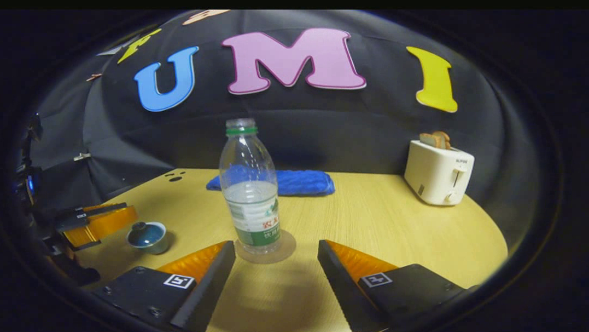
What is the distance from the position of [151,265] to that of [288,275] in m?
0.223

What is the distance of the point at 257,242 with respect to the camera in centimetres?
18.8

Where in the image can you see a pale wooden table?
(389, 227)

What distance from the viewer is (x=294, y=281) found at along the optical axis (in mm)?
156

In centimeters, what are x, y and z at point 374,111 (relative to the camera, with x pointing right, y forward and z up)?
(24.8, 43.2, 19.9)

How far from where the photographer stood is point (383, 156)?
51.7cm

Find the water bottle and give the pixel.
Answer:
(251, 191)

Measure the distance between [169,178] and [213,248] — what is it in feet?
1.977

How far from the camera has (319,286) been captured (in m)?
0.147

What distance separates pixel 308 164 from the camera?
56.8 centimetres

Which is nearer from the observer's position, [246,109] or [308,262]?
[308,262]

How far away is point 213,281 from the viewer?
6.5 cm

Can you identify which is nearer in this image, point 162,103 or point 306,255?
point 306,255

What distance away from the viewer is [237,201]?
0.166 metres

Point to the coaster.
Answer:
(283, 249)

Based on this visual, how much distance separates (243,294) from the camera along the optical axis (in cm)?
12.8

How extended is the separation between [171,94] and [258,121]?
0.392 meters

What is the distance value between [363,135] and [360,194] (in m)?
0.218

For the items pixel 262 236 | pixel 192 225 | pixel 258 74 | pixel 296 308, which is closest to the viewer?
pixel 296 308

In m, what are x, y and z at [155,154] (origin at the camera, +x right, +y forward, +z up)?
(-0.576, 0.503, 0.086)
